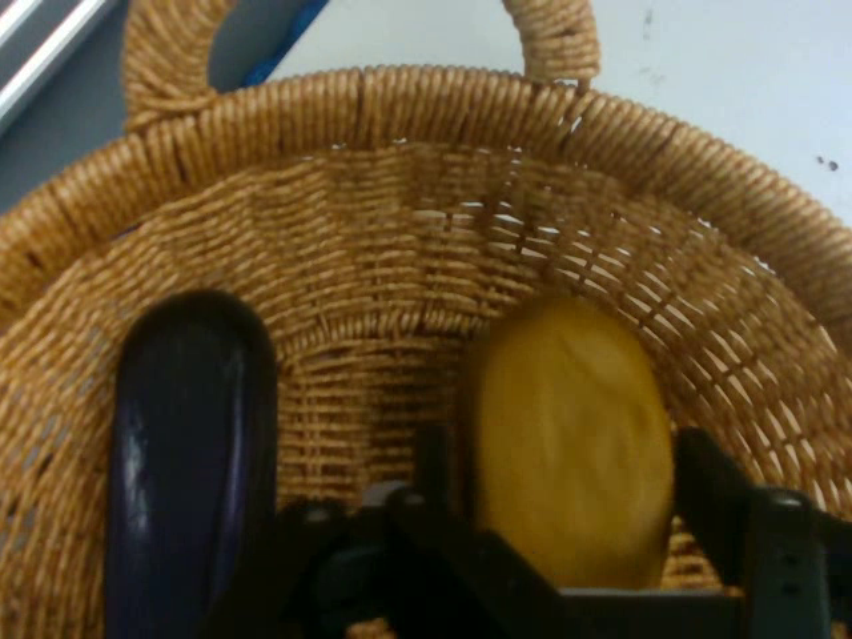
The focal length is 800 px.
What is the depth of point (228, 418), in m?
0.205
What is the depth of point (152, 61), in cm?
17.7
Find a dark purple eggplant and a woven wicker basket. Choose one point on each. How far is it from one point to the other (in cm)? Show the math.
Dark purple eggplant: pixel (188, 454), depth ~ 20.1 cm
Woven wicker basket: pixel (401, 160), depth ~ 21.8 cm
Offset in the image plane ~ 9.3 cm
Depth offset = 21.8 - 20.1 = 1.7 cm
Distance = sqrt(offset in the image plane**2 + depth offset**2) = sqrt(9.3**2 + 1.7**2) = 9.5 cm
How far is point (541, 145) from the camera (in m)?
0.209
